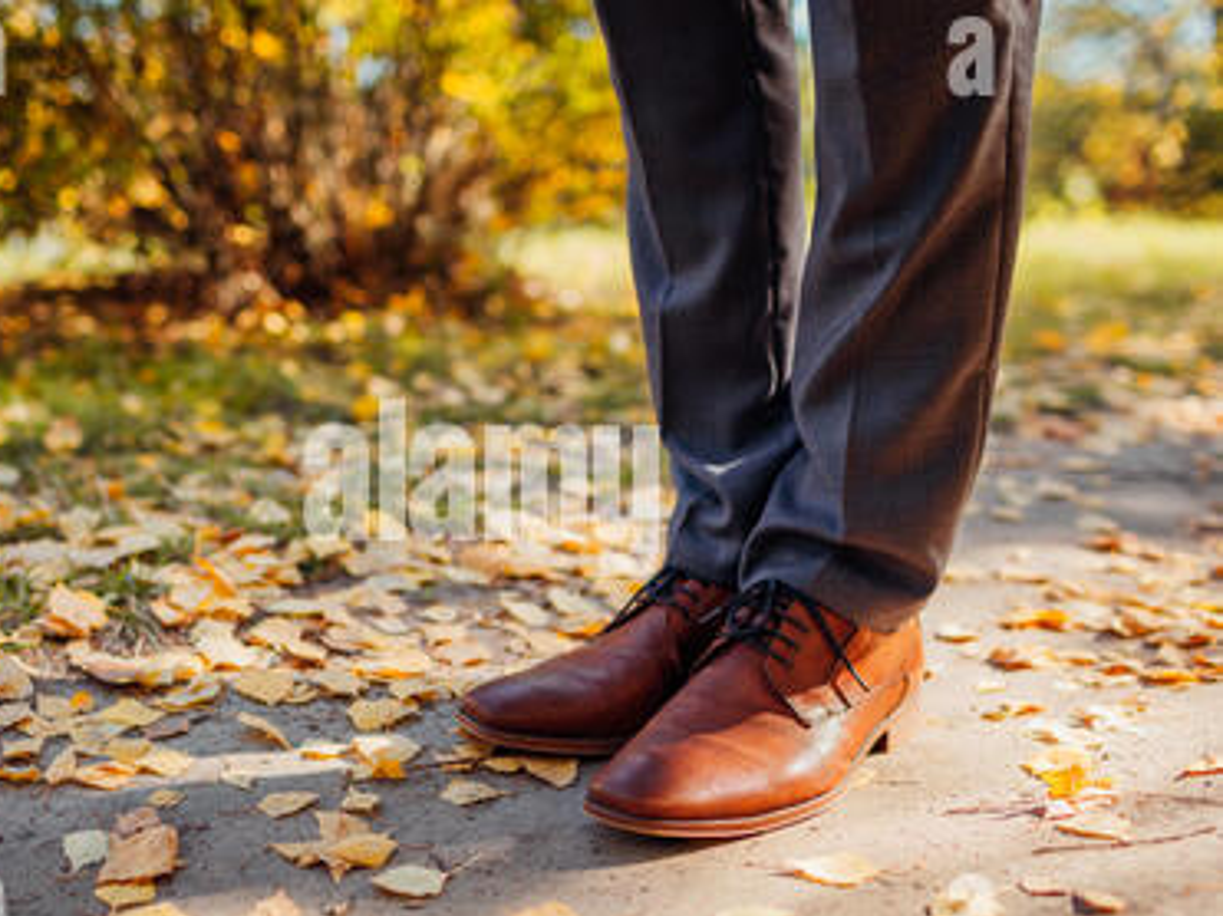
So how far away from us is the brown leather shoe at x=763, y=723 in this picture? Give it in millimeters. 1131
